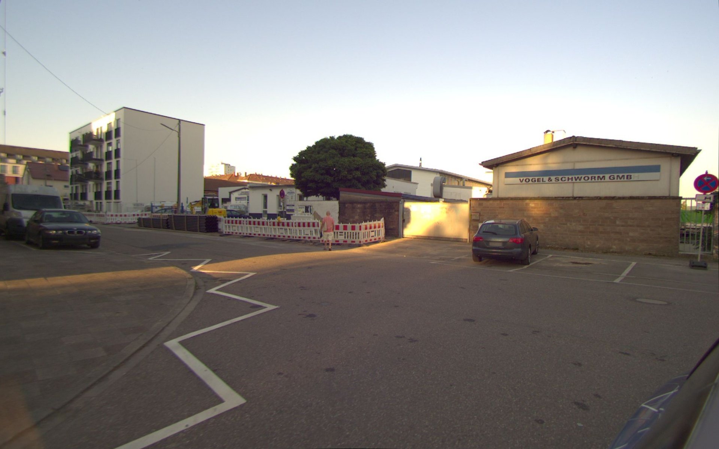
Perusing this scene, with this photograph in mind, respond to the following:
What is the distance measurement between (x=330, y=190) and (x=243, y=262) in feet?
52.8

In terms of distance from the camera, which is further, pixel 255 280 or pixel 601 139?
pixel 601 139

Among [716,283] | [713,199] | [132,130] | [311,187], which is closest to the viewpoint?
[716,283]

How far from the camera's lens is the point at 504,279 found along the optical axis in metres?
8.68

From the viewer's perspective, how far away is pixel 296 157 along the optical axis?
26.9m

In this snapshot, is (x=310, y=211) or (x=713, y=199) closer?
(x=713, y=199)

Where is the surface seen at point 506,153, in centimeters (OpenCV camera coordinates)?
(724, -305, 1776)

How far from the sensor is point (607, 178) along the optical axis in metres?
15.7

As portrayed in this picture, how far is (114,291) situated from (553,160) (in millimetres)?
17313

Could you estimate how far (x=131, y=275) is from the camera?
8.00 metres

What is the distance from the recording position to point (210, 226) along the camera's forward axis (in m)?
26.4

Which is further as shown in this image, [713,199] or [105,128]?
[105,128]

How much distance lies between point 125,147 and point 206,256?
49.6 meters

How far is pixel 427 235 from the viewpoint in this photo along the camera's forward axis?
67.9 feet

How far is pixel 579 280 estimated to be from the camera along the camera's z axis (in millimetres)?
8821

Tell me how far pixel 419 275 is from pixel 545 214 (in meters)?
10.5

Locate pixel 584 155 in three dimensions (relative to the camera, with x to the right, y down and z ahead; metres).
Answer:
(9.97, -2.71, 16.15)

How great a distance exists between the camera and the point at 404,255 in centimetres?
1427

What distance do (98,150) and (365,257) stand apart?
6309cm

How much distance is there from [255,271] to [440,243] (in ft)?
36.5

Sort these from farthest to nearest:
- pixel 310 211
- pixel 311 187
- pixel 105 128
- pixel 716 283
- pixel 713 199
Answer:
pixel 105 128 > pixel 311 187 > pixel 310 211 > pixel 713 199 > pixel 716 283

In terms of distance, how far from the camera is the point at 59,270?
8.31m

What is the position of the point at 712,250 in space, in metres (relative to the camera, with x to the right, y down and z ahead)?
(12.96, 1.04, 13.47)
